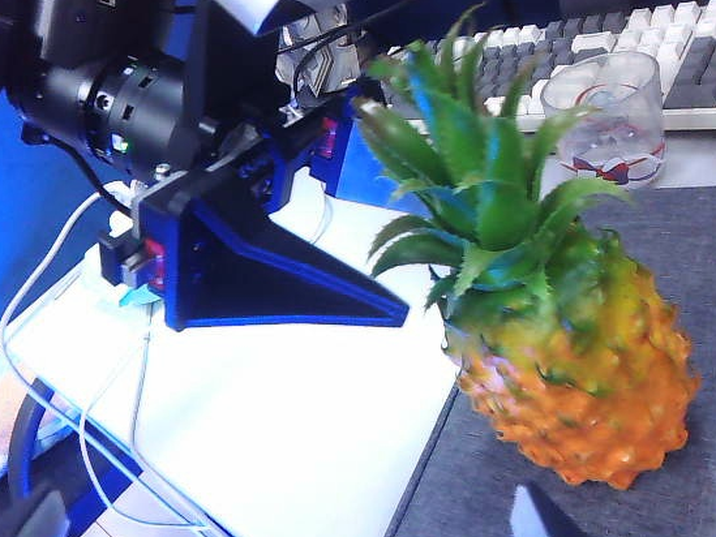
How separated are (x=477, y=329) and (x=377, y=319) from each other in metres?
0.041

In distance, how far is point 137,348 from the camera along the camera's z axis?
0.587m

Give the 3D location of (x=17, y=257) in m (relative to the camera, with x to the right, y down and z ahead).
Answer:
(-0.428, -0.014, 0.740)

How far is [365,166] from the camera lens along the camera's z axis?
0.282 meters

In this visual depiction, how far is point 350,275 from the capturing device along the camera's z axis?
0.684 feet

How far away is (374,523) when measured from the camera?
351 millimetres

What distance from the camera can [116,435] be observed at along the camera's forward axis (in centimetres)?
50.2

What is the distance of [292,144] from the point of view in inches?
10.21

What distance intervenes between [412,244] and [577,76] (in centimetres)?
35.3

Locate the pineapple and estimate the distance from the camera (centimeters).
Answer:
(571,368), 22.4 centimeters

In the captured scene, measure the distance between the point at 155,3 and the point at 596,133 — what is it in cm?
32.0

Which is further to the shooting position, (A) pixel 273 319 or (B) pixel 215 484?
(B) pixel 215 484

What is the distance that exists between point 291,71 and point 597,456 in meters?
0.679

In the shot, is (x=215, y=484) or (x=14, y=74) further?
(x=215, y=484)

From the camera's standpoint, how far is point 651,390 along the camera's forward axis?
24.4 cm

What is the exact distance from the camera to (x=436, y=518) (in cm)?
32.1

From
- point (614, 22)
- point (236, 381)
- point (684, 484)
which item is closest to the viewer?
point (684, 484)

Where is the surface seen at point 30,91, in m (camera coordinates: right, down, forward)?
(-0.141, -0.076, 0.252)
